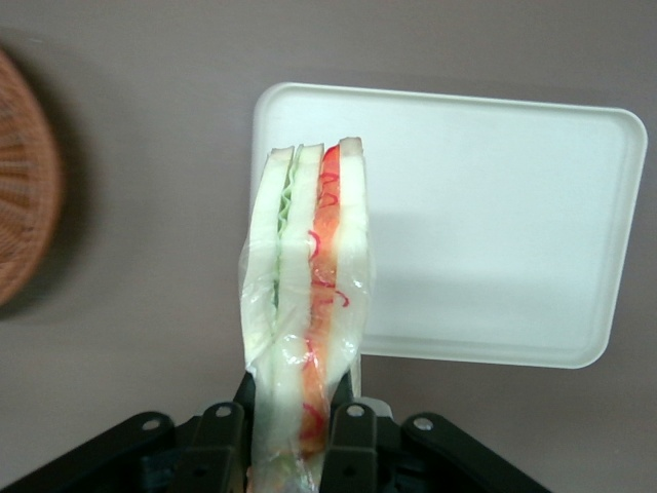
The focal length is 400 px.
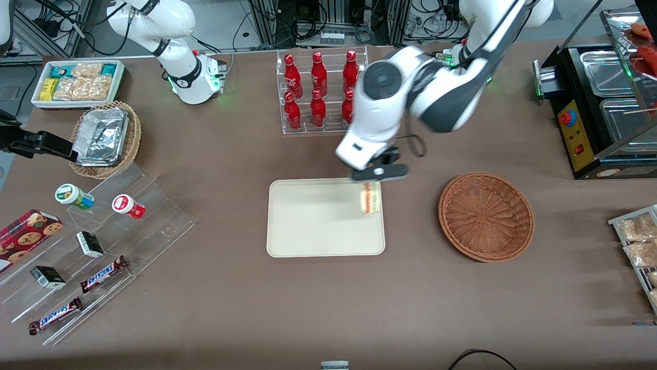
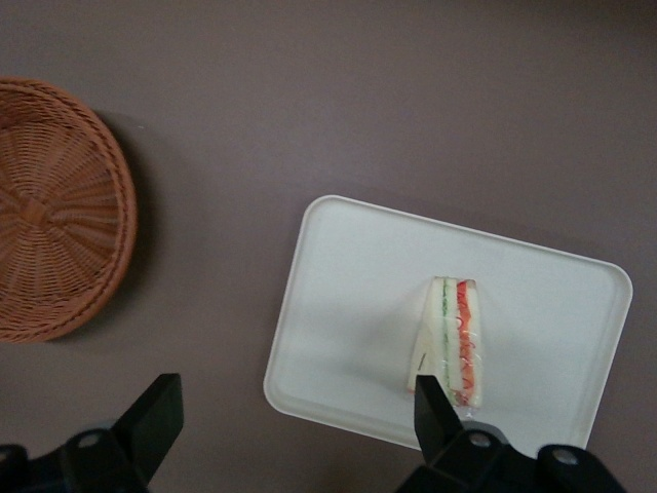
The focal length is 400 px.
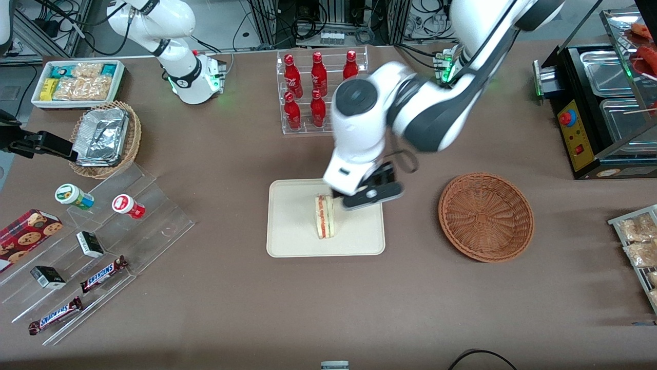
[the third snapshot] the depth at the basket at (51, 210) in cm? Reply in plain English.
I'd say 47 centimeters.

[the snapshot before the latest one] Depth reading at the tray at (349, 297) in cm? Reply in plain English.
It's about 46 centimeters away.

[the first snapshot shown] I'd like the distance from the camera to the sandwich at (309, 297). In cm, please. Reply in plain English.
About 14 centimeters.

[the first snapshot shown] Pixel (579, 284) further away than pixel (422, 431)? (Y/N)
Y.

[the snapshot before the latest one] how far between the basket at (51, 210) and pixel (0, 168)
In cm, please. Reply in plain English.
That's roughly 8 centimeters.

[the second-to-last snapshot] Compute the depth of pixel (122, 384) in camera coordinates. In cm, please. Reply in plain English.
49 centimeters, roughly.

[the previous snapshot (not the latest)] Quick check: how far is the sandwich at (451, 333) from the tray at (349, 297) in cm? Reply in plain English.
Straight line: 12 centimeters.

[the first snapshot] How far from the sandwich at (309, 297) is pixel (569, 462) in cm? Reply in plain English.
Estimated: 47 centimeters.

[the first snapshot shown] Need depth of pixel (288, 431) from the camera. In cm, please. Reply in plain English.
Roughly 12 centimeters from the viewpoint.

